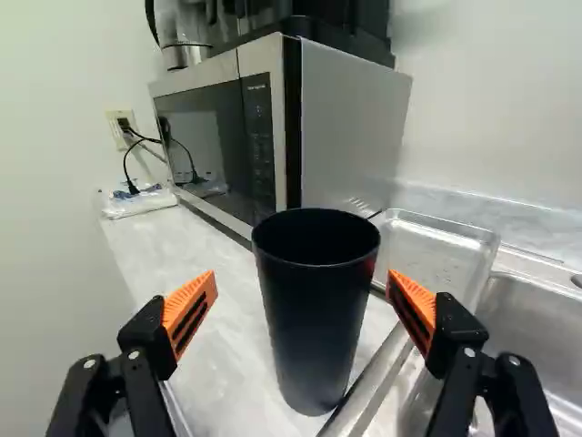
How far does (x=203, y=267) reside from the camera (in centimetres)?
39.4

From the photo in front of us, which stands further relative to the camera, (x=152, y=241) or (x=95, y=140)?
(x=95, y=140)

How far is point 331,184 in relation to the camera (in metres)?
0.362

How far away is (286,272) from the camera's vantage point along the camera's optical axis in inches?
4.71

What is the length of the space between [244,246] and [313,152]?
9.91 inches

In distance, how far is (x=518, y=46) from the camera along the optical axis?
37.7cm

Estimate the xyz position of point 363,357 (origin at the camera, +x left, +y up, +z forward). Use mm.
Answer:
(-71, -143, 241)

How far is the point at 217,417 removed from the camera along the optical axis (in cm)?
19.4

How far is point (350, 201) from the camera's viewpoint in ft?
1.411

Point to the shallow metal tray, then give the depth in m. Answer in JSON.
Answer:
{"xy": [441, 250], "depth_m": 0.450}

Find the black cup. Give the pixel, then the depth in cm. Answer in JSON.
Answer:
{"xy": [314, 314], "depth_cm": 13.0}

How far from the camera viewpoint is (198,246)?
459 millimetres

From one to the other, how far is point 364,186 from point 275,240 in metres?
0.324

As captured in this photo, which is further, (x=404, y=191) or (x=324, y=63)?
(x=404, y=191)

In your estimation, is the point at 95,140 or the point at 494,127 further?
the point at 95,140

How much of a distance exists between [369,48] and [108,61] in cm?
70.7

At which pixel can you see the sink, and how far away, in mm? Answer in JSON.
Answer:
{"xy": [536, 338], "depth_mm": 360}

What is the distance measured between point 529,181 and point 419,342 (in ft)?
1.693

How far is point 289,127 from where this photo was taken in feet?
0.873

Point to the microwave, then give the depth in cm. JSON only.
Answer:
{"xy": [355, 119], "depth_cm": 35.4}

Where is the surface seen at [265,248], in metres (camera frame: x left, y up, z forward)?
(0.026, -0.015, 0.169)
